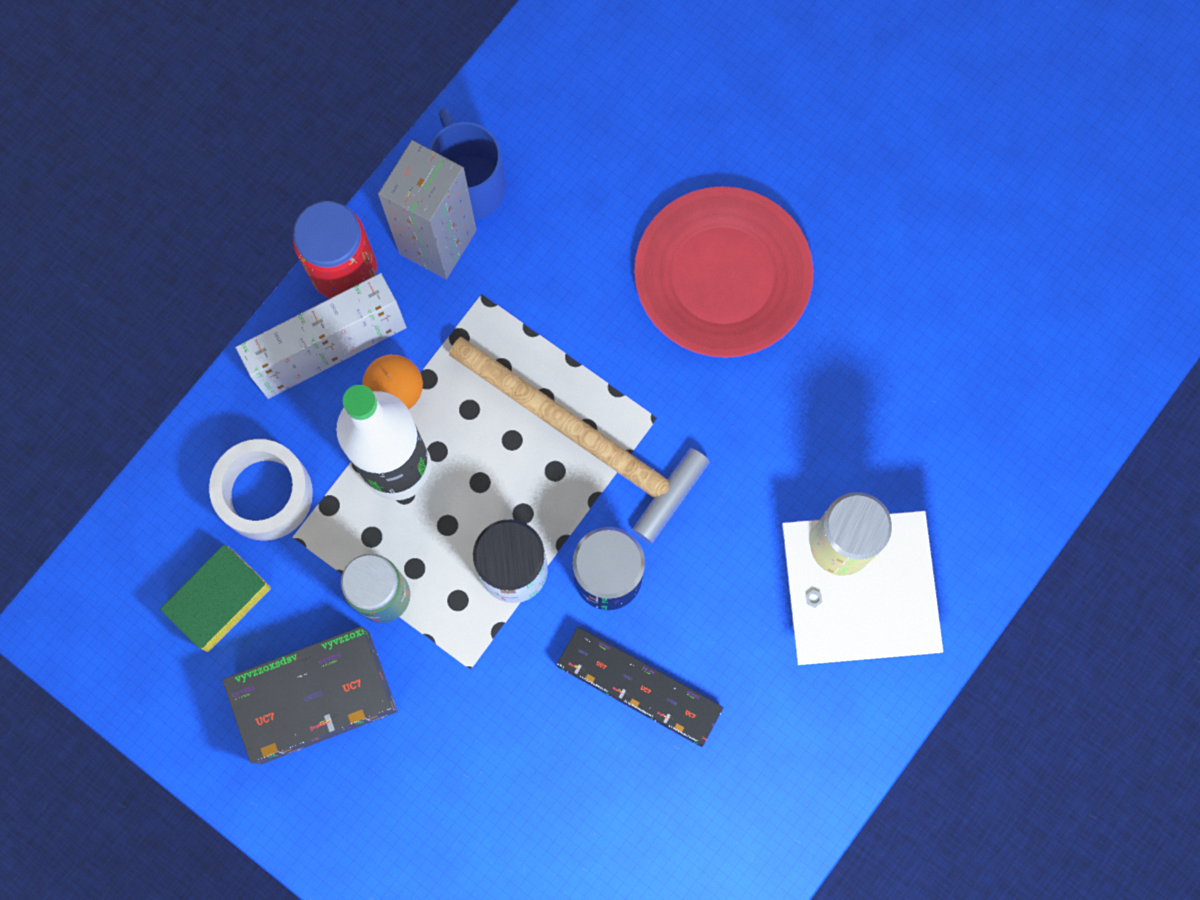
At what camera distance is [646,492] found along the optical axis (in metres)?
1.851

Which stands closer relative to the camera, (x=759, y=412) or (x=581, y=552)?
(x=581, y=552)

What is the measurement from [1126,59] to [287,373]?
1.028 metres

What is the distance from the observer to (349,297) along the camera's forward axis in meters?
1.807

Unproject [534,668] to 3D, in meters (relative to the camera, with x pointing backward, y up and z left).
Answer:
(-1.824, -0.235, 0.070)

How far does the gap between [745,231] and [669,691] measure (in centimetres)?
52.8

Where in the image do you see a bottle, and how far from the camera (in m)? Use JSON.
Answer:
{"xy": [383, 443], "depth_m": 1.655}

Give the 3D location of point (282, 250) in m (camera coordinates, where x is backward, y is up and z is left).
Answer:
(-2.897, 0.340, 0.541)

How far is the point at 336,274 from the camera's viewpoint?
1.816 metres

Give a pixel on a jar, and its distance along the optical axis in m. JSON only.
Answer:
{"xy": [375, 588], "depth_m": 1.723}

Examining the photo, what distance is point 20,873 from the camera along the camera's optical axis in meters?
2.678

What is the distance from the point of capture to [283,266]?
2.891 metres

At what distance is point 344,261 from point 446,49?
1.280 m

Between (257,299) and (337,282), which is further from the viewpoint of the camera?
(257,299)

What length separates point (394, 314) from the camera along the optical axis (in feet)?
6.043

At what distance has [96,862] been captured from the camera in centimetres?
268.2

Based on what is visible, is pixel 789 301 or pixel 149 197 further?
pixel 149 197

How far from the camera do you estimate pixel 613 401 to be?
1.886 metres

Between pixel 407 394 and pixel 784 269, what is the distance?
1.462 ft
